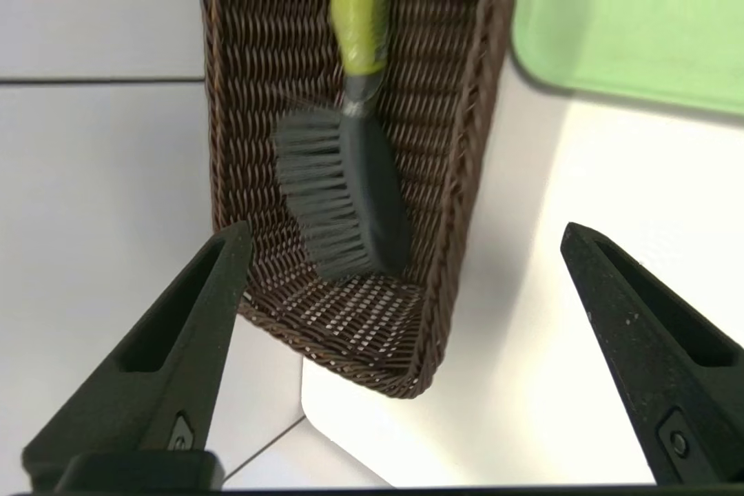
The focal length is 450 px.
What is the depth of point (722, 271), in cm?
24.5
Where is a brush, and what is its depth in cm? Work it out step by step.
Location: (347, 200)
Edge pixels: (274, 146), (385, 135)
Size in pixels = √((385 − 274)² + (146 − 135)²) = 112 px
Physical size ≈ 7.6 cm
Distance = focal length × physical size ÷ size in pixels = 450 × 7.6 ÷ 112 = 30.5 cm
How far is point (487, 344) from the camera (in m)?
0.354
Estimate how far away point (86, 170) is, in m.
0.265
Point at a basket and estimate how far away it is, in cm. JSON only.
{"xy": [361, 331], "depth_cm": 33.2}
